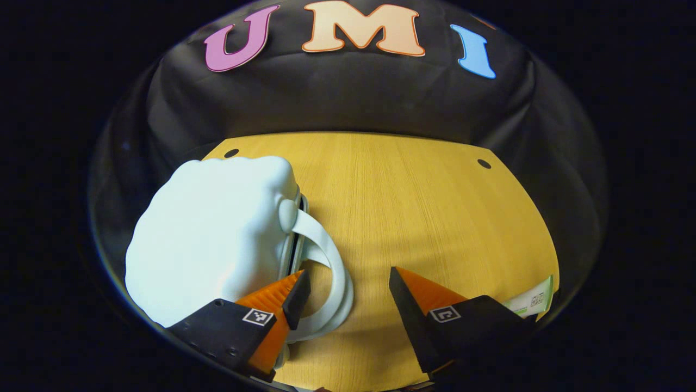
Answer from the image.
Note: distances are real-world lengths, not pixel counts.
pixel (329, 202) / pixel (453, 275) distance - 251 millimeters
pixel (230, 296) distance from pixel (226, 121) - 670 millimeters
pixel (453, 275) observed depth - 204 millimeters
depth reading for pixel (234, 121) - 473 millimeters
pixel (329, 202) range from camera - 306 millimeters
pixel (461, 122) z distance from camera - 443 millimeters
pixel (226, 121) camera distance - 468 millimeters
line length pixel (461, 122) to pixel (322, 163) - 491 millimeters
